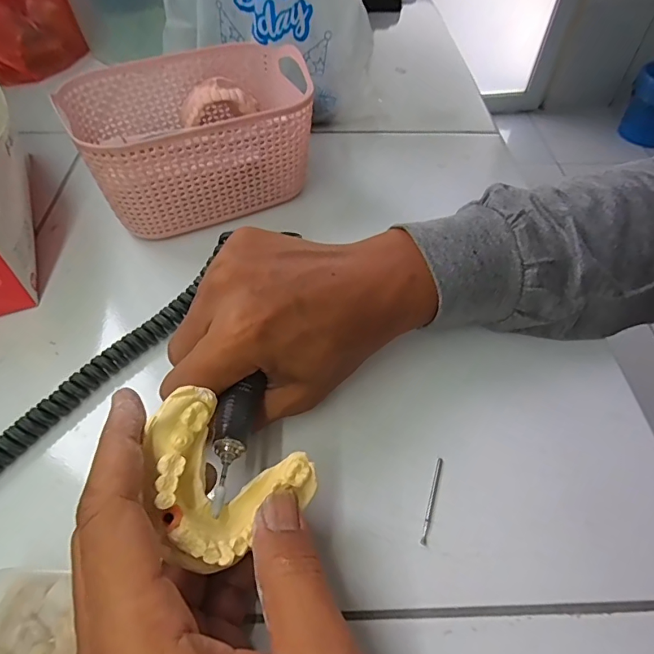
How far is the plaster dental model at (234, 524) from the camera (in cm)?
19.0
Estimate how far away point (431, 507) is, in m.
0.228
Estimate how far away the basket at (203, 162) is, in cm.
35.2
